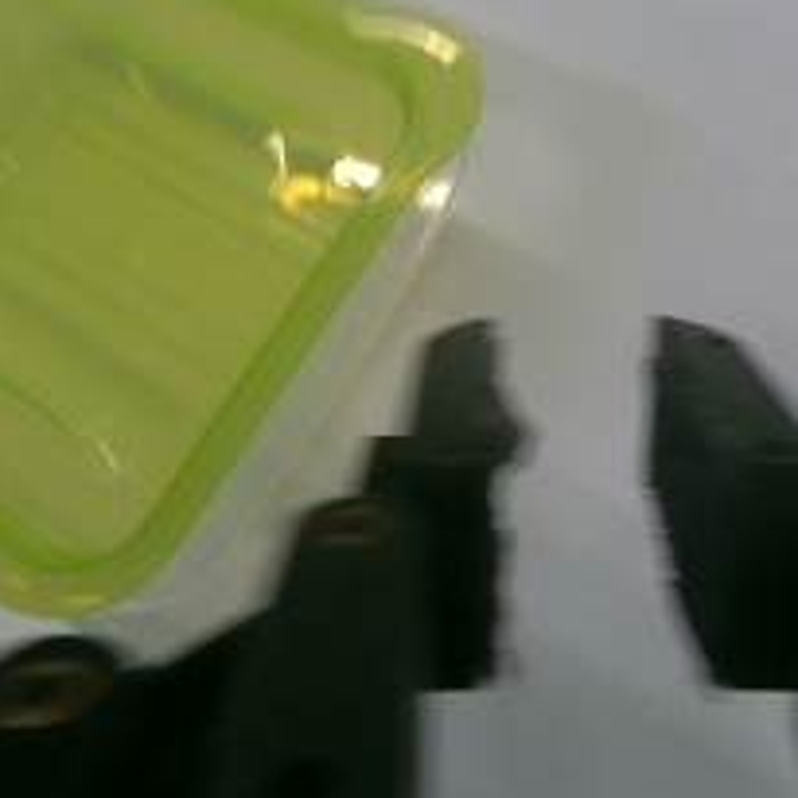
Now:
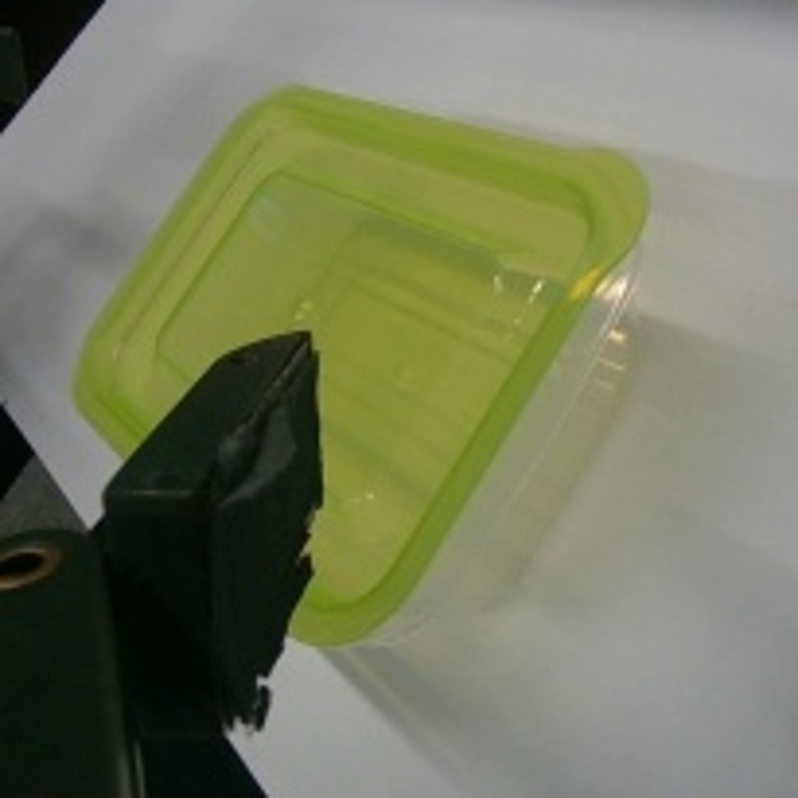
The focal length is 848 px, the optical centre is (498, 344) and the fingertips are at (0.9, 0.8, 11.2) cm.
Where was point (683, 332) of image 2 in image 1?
[499, 245]
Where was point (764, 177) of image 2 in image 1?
[594, 80]
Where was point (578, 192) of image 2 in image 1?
[393, 69]
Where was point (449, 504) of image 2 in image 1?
[230, 435]
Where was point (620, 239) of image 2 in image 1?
[447, 137]
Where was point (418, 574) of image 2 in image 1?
[190, 521]
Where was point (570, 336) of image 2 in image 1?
[383, 245]
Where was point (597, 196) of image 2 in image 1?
[419, 79]
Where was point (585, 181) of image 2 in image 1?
[405, 58]
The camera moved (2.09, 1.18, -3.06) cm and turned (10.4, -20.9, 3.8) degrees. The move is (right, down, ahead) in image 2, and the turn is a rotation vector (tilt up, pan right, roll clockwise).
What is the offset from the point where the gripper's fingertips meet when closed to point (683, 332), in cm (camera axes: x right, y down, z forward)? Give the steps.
In image 1: (499, 245)
Lens distortion: small
Without the rotation = (499, 245) rotated by (-10.4, 20.9, -3.8) degrees = (821, 389)
Parallax in x = 821 − 683 = 138 px
Pixels from centre = 821 − 498 = 323 px
Depth = (focal length × move right − pixels from centre × move ahead) / parallax = (848 × 2.09 − 323 × (-3.06)) / 138 = (1772.32 − (-988.38)) / 138 = 2760.7 / 138 = 20.0 cm
Right of the camera = (x − centre x) × depth / focal length = (683 − 498) × 20.0 / 848 = 4.4 cm
Down from the camera = (y − centre y) × depth / focal length = (332 − 344) × 20.0 / 848 = -0.3 cm
Offset = (right, down, depth) − fingertips = (4.4, -0.3, 20.0) − (0.9, 0.8, 11.2) = (3.5, -1.1, 8.8) cm
Would closing now pinch that exact spot? no
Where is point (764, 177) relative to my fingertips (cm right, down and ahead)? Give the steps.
In image 1: (594, 80)
Lens distortion: small
Without the rotation = (594, 80) rotated by (-10.4, 20.9, -3.8) degrees = (911, 206)
Parallax in x = 911 − 764 = 147 px
Pixels from centre = 911 − 498 = 413 px
Depth = (focal length × move right − pixels from centre × move ahead) / parallax = (848 × 2.09 − 413 × (-3.06)) / 147 = (1772.32 − (-1263.78)) / 147 = 3036.1 / 147 = 20.7 cm
Right of the camera = (x − centre x) × depth / focal length = (764 − 498) × 20.7 / 848 = 6.5 cm
Down from the camera = (y − centre y) × depth / focal length = (177 − 344) × 20.7 / 848 = -4.1 cm
Offset = (right, down, depth) − fingertips = (6.5, -4.1, 20.7) − (0.9, 0.8, 11.2) = (5.6, -4.9, 9.5) cm
Would closing now pinch that exact spot? no
